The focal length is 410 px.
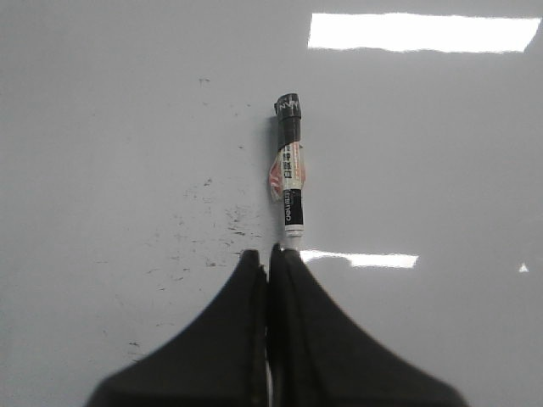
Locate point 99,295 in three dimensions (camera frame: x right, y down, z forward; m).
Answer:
(-0.133, 0.086, 0.323)

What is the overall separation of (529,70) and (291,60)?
0.708ft

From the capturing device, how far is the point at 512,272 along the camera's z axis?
0.342 metres

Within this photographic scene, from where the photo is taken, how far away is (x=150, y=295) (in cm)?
32.5

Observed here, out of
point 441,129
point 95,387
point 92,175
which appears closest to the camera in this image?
point 95,387

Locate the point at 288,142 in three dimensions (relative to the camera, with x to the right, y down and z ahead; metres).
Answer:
(0.013, -0.033, 0.332)

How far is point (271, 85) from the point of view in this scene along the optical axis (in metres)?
0.367

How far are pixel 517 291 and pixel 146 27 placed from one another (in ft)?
1.265

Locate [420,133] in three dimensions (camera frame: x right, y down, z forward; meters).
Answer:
(0.129, -0.045, 0.363)

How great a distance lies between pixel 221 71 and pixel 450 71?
20.6 cm

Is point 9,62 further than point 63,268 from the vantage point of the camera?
Yes

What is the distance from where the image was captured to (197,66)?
0.368 m

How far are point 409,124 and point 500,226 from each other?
11.4cm

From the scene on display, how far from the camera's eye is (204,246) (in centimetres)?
33.5

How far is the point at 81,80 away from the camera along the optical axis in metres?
0.360

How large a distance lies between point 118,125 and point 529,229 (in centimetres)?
35.5

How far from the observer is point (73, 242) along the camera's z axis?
331 mm

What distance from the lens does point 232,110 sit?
1.185 ft

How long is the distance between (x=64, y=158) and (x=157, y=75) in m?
0.104

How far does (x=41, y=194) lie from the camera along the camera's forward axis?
1.107ft

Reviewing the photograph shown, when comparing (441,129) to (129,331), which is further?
(441,129)

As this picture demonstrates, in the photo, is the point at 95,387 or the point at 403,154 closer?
the point at 95,387

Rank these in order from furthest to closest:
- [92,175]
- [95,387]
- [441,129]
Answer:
1. [441,129]
2. [92,175]
3. [95,387]
